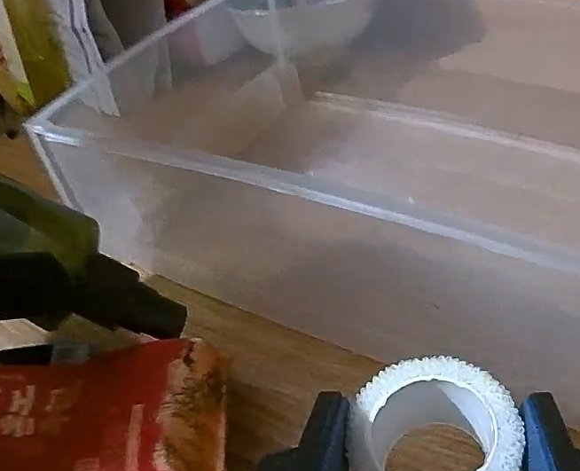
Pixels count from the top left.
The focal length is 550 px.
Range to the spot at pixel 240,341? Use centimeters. 20.0cm.
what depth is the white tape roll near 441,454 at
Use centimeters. 14.9cm.
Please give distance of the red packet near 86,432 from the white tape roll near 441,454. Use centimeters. 11.1cm.
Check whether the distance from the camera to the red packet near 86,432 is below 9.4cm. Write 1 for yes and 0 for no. 0
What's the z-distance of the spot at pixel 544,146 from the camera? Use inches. 9.7in.
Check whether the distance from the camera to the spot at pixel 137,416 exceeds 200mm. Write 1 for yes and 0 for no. 0
